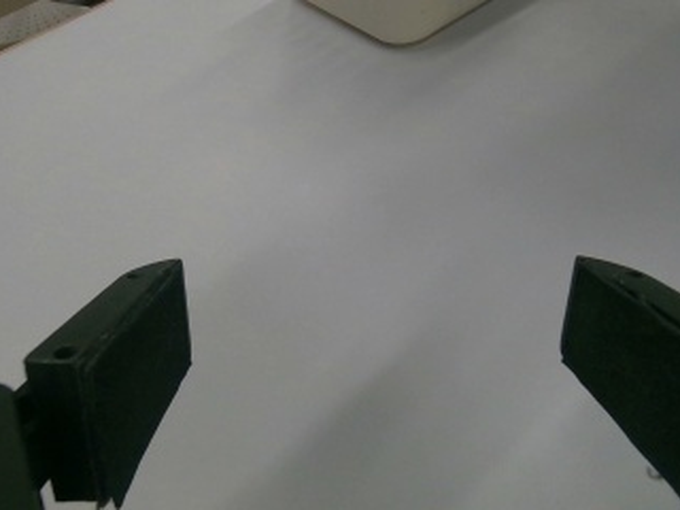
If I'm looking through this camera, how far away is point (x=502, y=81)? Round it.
24 centimetres.
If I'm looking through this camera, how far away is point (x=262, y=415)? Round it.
16 centimetres.
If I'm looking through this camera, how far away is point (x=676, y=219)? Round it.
18 centimetres.
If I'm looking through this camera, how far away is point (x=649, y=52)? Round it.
24 centimetres.
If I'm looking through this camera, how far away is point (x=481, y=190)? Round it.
20 centimetres.
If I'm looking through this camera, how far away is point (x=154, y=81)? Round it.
29 centimetres.
